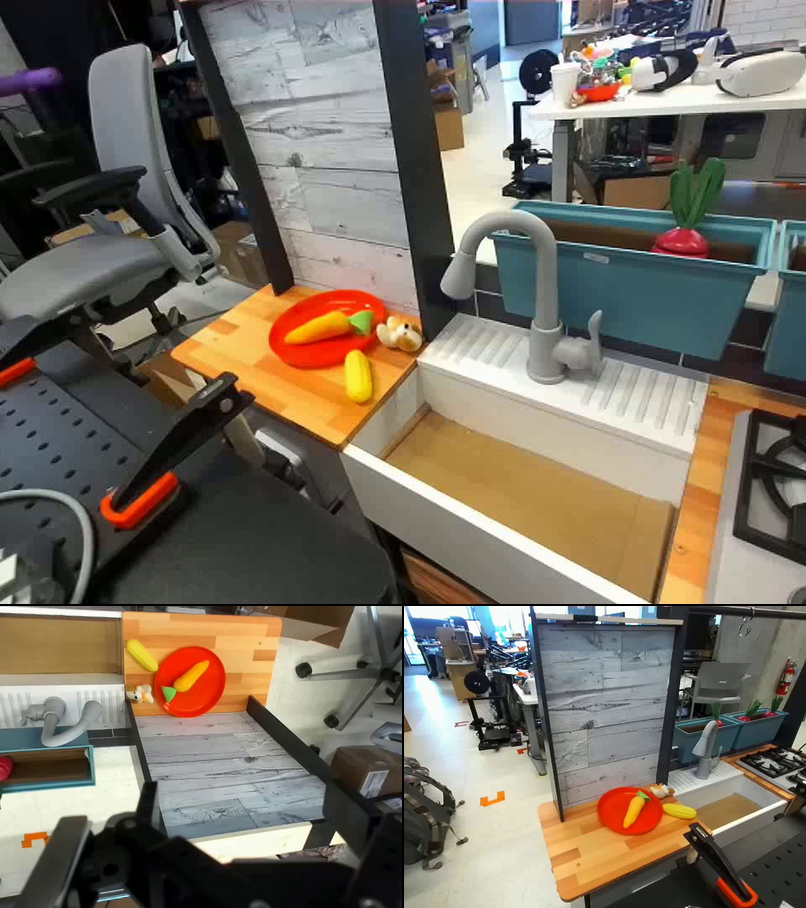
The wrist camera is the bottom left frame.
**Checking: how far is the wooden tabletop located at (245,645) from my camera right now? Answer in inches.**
30.5 inches

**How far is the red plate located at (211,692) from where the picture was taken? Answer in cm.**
80.4 centimetres

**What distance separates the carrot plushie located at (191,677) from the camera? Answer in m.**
0.759 metres

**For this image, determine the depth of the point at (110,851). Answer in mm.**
108 millimetres

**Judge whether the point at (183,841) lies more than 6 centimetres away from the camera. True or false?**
True

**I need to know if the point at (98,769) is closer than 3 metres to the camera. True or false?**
True

